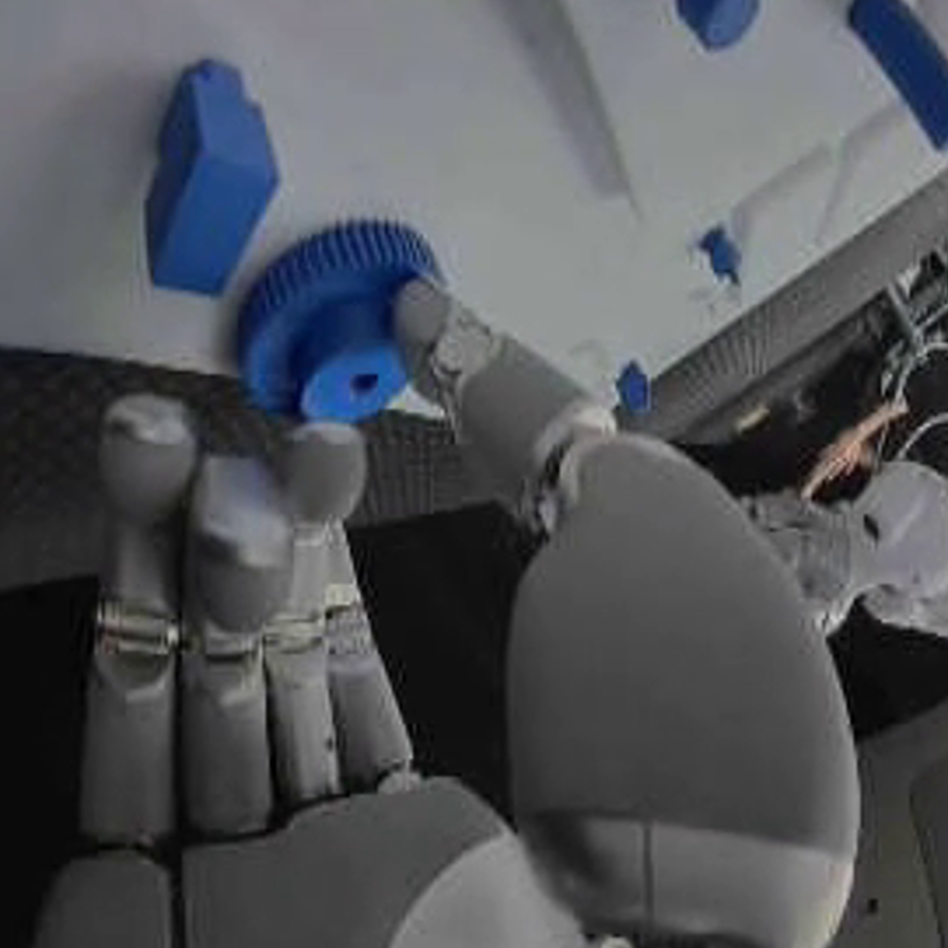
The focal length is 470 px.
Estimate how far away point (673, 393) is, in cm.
42.7
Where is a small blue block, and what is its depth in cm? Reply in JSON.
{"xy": [215, 180], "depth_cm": 5.2}
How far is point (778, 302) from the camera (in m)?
0.31
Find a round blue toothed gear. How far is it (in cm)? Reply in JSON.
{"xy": [313, 337], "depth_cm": 11.0}
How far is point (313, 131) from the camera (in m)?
0.08
